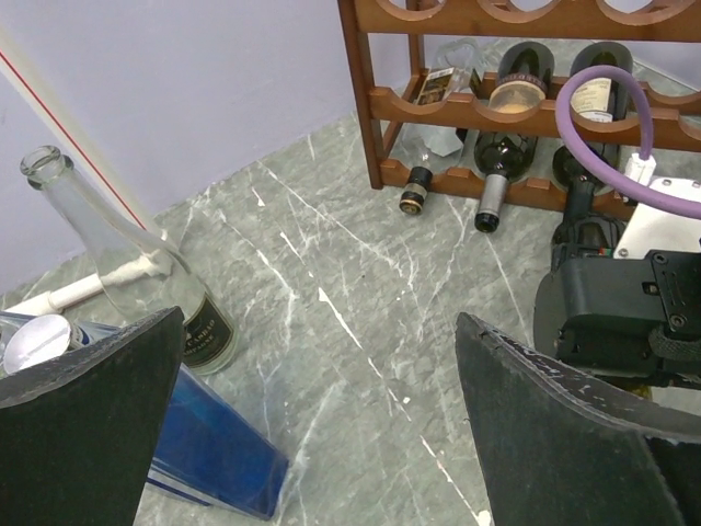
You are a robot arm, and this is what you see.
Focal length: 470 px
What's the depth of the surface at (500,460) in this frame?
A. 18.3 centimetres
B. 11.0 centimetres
B. 11.0 centimetres
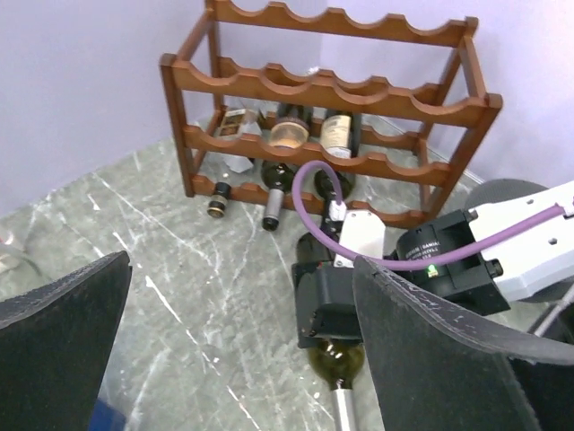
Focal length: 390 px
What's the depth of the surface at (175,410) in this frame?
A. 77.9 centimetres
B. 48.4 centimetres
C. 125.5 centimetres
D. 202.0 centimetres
B. 48.4 centimetres
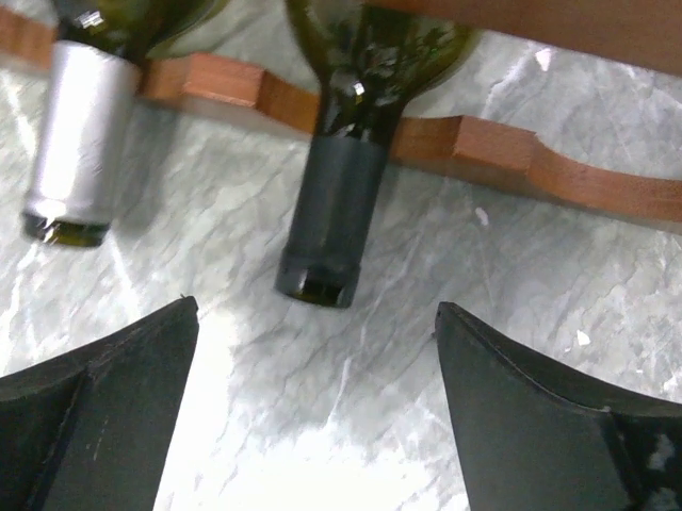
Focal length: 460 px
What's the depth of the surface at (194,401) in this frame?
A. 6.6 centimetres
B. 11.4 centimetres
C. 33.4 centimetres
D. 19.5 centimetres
D. 19.5 centimetres
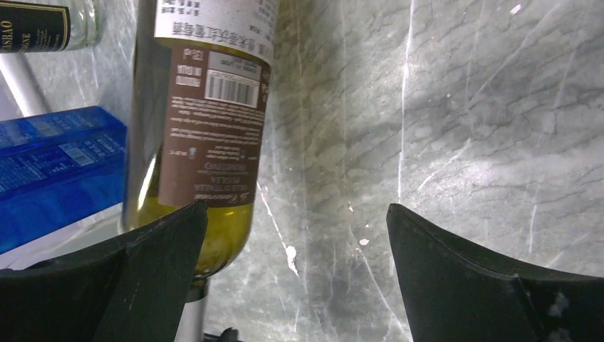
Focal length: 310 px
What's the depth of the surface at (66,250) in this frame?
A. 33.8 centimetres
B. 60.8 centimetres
A. 33.8 centimetres
